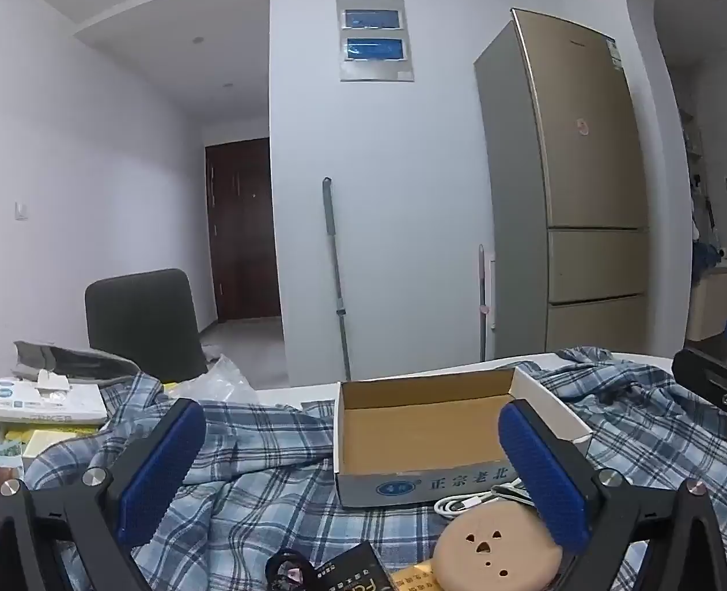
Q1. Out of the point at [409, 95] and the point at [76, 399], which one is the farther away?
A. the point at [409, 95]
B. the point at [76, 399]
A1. A

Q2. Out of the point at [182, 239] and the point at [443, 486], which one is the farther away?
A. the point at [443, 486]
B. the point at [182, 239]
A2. B

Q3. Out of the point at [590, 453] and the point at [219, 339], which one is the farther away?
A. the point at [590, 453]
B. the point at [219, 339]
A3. B

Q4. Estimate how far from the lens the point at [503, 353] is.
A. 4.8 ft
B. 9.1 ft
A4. A

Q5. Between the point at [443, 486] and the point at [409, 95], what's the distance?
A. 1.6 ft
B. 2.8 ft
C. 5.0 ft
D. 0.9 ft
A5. C

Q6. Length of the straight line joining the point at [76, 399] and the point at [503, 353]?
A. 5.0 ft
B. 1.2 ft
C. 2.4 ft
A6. A

